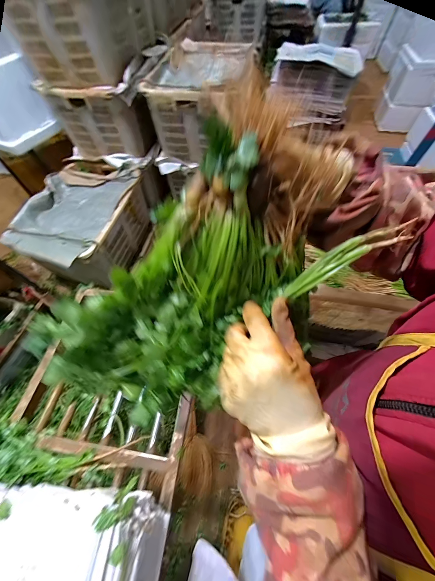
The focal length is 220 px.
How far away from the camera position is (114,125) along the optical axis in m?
1.170

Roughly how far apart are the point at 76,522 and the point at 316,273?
18.86 inches

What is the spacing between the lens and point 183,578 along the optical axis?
0.887m

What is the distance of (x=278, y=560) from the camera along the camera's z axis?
6.90 inches

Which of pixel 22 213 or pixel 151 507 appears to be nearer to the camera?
pixel 151 507

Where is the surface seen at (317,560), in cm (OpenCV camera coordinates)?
(7.1, 19.2, 15.4)

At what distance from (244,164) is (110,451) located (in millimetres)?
644

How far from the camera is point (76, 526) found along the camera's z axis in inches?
12.46

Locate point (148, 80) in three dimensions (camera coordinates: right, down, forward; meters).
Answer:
(-0.355, -1.079, 1.120)

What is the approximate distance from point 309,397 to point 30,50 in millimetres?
1726

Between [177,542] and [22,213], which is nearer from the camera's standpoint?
[177,542]

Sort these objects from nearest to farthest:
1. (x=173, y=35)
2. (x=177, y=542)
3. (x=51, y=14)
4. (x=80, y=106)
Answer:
(x=51, y=14), (x=177, y=542), (x=80, y=106), (x=173, y=35)

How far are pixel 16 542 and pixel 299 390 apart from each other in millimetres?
462

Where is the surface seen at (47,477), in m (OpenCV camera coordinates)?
(-0.375, 0.412, 0.479)

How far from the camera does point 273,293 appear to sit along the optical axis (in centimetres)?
22.2

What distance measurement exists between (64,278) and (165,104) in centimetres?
108.6

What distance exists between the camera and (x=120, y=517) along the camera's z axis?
0.333 meters

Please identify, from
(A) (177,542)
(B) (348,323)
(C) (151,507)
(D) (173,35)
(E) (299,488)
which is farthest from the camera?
(D) (173,35)

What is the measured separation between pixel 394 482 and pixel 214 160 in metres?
0.292

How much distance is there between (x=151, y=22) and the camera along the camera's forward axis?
4.144 feet

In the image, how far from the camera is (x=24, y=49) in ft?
3.325

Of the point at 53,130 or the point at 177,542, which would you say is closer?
the point at 177,542

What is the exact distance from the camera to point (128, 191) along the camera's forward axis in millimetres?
1128
